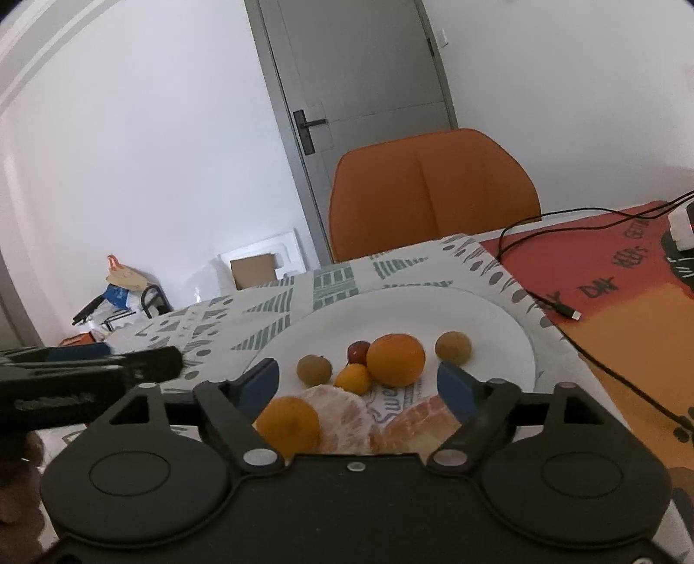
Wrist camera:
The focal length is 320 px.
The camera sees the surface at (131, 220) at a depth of 1583 mm.
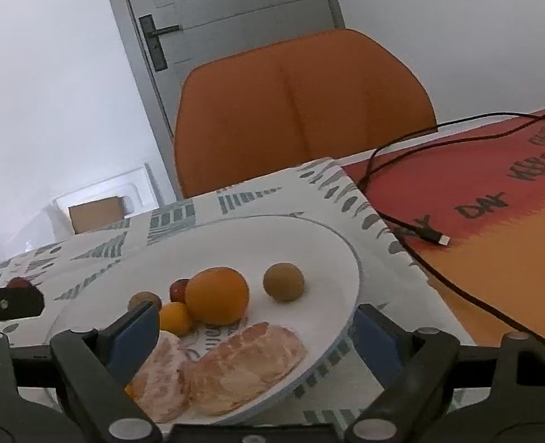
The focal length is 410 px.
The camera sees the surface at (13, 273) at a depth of 466 mm.
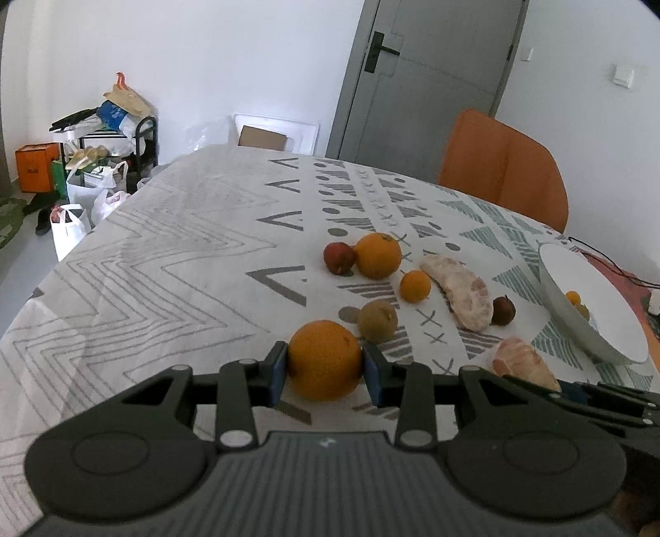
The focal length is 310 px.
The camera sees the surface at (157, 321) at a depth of 168 mm.
